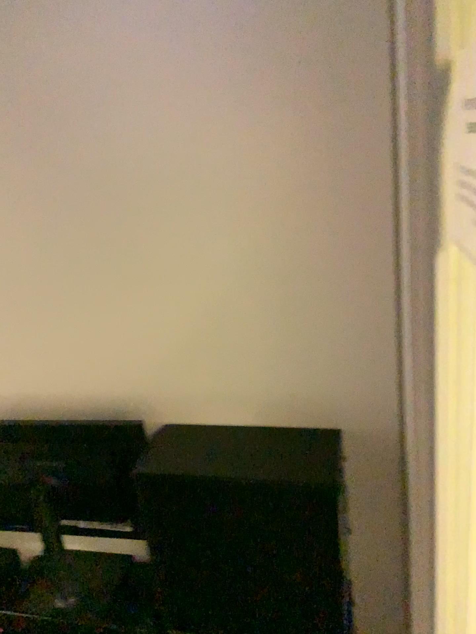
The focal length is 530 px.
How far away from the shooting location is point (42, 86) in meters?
1.15

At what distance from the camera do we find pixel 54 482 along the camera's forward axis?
138 cm

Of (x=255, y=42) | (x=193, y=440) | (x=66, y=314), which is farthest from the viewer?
(x=66, y=314)

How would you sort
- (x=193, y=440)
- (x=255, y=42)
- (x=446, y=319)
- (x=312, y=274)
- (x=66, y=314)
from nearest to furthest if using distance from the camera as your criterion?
(x=446, y=319), (x=255, y=42), (x=312, y=274), (x=193, y=440), (x=66, y=314)

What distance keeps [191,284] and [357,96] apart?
532 millimetres

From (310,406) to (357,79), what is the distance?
0.72m

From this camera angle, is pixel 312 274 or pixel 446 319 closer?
pixel 446 319

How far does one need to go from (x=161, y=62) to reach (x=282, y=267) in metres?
0.49

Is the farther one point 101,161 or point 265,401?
point 265,401

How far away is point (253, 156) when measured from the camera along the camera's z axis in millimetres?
1098

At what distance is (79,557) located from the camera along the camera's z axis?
154cm

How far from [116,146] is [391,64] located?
590mm

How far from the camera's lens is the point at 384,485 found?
4.22 feet

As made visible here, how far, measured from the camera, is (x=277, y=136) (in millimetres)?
1073

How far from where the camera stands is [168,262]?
1.22m

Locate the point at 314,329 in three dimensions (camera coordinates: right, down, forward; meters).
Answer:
(0.18, 0.04, 1.20)

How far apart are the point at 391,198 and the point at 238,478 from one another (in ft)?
2.18

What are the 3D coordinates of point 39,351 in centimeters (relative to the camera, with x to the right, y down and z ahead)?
(-52, 11, 140)

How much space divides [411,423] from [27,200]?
3.23ft

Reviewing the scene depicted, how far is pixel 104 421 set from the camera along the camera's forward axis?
141 cm

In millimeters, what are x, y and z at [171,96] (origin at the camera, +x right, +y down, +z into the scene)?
(-136, -443, 1095)

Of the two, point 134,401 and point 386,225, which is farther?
point 134,401

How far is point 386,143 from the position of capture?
3.37 ft
